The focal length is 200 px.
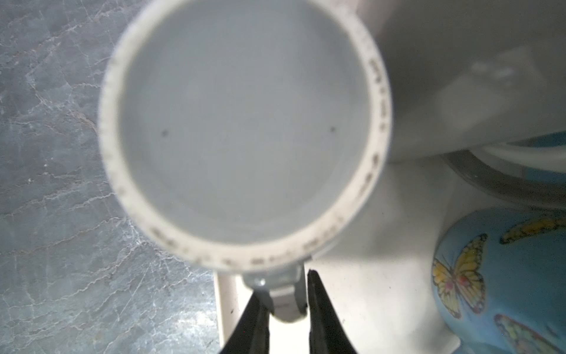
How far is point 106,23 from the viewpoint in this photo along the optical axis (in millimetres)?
152

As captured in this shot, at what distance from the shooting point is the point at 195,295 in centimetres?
13.9

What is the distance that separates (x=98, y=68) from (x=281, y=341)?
227 mm

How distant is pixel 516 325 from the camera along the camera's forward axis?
76 mm

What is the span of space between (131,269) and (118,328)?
0.039 meters

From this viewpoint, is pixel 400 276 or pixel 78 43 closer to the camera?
pixel 400 276

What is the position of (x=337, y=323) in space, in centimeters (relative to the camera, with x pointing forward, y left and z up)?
(6.7, -1.6, -4.8)

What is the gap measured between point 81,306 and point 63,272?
2.6 cm

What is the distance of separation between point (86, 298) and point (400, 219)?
0.226 meters

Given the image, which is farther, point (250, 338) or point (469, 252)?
point (469, 252)

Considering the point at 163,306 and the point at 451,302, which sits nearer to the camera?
the point at 451,302

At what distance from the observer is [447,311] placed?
115 millimetres

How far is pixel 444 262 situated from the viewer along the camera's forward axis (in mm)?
118

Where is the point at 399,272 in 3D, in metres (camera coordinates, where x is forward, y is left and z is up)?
(0.131, -0.072, -0.063)

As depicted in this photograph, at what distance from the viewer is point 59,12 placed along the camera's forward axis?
0.154m

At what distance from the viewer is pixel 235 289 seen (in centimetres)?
13.4

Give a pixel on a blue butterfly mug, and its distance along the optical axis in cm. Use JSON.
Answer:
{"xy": [490, 276], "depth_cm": 9.1}

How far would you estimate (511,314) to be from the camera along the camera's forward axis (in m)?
0.079
